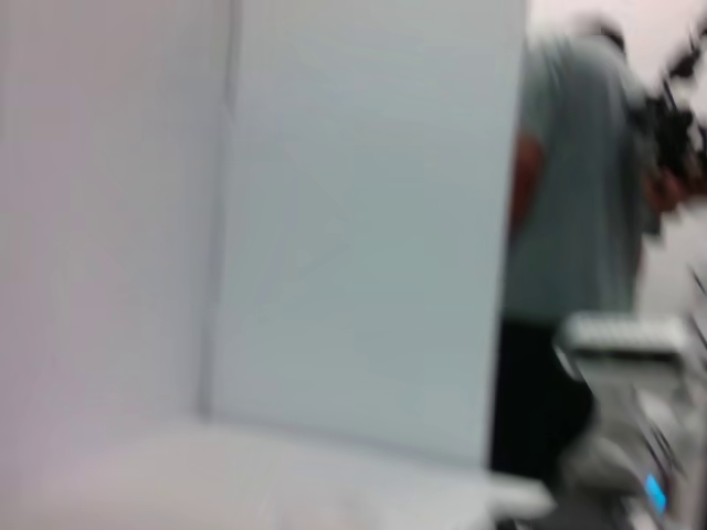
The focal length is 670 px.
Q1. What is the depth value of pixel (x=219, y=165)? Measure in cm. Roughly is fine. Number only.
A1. 76

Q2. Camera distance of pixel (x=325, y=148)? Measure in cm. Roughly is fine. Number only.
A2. 73

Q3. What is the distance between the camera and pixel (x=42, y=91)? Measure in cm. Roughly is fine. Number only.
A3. 55

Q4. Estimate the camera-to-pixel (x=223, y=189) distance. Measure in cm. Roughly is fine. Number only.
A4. 76

